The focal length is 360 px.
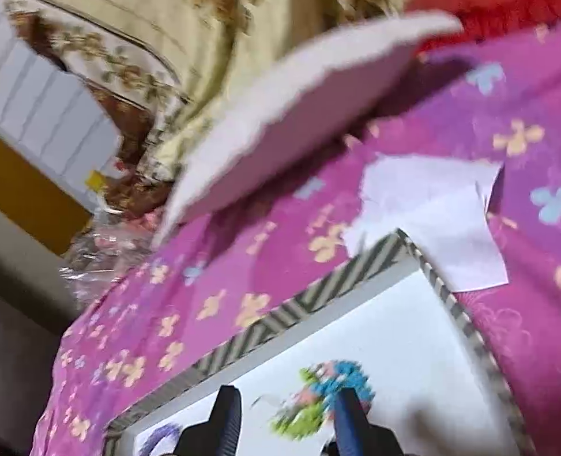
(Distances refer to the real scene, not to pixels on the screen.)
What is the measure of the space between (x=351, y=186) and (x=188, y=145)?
20.26 inches

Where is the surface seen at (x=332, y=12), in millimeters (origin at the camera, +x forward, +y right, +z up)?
(685, 111, 494)

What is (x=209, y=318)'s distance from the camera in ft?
1.168

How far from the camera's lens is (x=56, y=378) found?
63.4 cm

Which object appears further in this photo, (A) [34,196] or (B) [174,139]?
(A) [34,196]

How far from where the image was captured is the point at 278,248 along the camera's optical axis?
13.89 inches

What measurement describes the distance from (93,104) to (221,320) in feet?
3.224

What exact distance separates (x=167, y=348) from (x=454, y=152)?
36.2cm

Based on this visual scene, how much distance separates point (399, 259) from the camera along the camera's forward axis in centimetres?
20.2

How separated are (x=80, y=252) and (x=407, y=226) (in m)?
0.913

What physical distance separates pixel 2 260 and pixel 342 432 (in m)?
1.891

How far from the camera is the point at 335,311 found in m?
0.220

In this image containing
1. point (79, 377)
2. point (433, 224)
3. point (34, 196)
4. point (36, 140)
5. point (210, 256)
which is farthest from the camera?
point (34, 196)

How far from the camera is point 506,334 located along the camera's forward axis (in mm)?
142

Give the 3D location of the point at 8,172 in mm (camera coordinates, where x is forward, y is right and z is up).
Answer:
(1074, -1048, 287)

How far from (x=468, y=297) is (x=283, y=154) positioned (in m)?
0.279

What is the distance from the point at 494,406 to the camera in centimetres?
12.0

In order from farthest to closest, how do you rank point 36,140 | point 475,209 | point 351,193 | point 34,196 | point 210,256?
point 34,196, point 36,140, point 210,256, point 351,193, point 475,209

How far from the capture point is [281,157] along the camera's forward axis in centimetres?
40.5

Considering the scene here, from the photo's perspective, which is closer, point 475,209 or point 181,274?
point 475,209

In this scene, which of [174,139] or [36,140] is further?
[36,140]

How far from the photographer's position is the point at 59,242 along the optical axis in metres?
1.270

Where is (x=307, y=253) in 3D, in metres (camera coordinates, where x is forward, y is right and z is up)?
(0.312, 0.024, -0.023)
